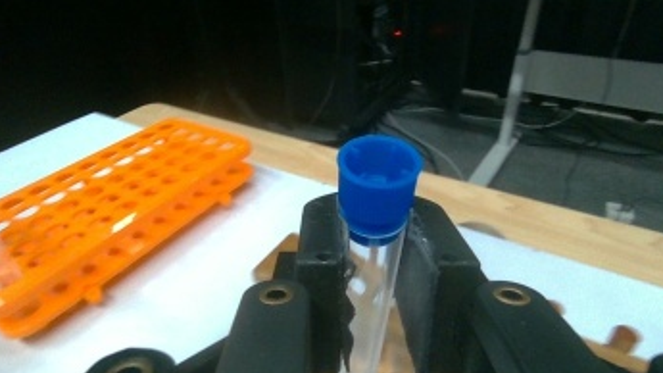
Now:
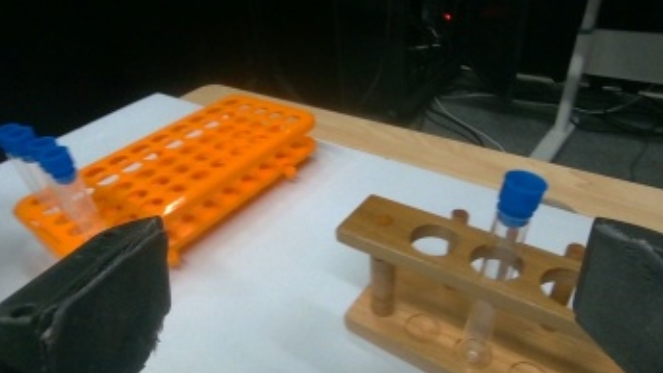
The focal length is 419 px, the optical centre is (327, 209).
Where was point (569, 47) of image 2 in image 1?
[509, 66]
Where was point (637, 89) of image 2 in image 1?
[571, 105]
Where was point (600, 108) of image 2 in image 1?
[540, 123]
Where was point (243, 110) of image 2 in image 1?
[177, 135]
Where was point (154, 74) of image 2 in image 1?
[98, 87]
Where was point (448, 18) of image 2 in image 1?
[398, 34]
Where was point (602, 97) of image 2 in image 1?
[541, 112]
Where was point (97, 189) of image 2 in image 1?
[12, 223]
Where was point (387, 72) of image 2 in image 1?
[338, 87]
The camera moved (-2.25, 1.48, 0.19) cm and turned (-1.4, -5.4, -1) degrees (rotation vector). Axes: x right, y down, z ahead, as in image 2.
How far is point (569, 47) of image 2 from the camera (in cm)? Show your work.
Match in image 1: (509, 66)
Lens distortion: small
Without the rotation = (509, 66) rotated by (1.4, 5.4, 1) degrees = (563, 51)
Shift in x = 563 - 569 = -6 px, too small to triangulate
Estimated depth: about 184.9 cm
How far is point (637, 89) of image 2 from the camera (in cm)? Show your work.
Match in image 1: (571, 105)
Lens distortion: small
Without the rotation = (571, 105) rotated by (1.4, 5.4, 1) degrees = (631, 92)
Shift in x = 631 - 637 = -6 px, too small to triangulate
Estimated depth: about 173.9 cm
